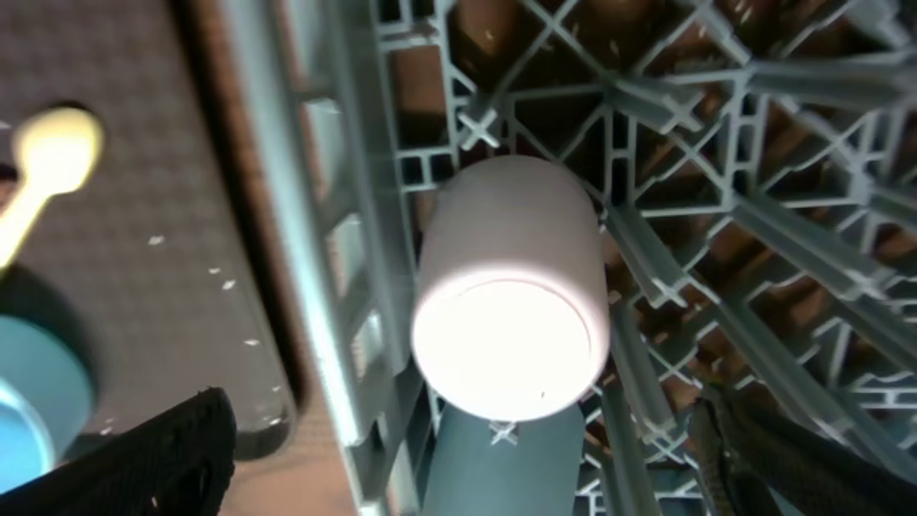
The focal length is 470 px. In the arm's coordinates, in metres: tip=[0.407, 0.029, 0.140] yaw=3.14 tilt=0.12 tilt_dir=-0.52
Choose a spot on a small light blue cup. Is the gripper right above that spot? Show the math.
Small light blue cup: at (46, 386)
Spot straight below the gripper: (469, 326)
Gap right in the image ≈ -0.259 m
Gap up in the image ≈ -0.104 m
Image right, in the arm's axes = (cos(yaw), sin(yaw)) = (cos(3.14), sin(3.14)) = (-1.000, 0.002)
Image up, in the arm's axes = (-sin(yaw), cos(yaw)) = (-0.002, -1.000)
Move = gap right · image right + gap up · image up = -0.259 · (-1.000, 0.002) + (-0.104) · (-0.002, -1.000) = (0.259, 0.103) m
Target = tip + move = (0.407, 0.029) + (0.259, 0.103) = (0.666, 0.132) m
Distance to move = √(0.259² + 0.103²) = 0.279 m
Lined up (within 0.02 m)? 0.279 ≥ 0.02, so no
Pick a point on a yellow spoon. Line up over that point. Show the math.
Yellow spoon: at (59, 136)
Spot straight below the gripper: (469, 326)
Gap right in the image ≈ -0.214 m
Gap up in the image ≈ 0.040 m
Image right, in the arm's axes = (cos(yaw), sin(yaw)) = (cos(3.14), sin(3.14)) = (-1.000, 0.002)
Image up, in the arm's axes = (-sin(yaw), cos(yaw)) = (-0.002, -1.000)
Move = gap right · image right + gap up · image up = -0.214 · (-1.000, 0.002) + 0.040 · (-0.002, -1.000) = (0.214, -0.040) m
Target = tip + move = (0.407, 0.029) + (0.214, -0.040) = (0.621, -0.011) m
Distance to move = √(0.214² + (-0.040)²) = 0.218 m
Lined up before the move (within 0.02 m)? 0.218 ≥ 0.02, so no
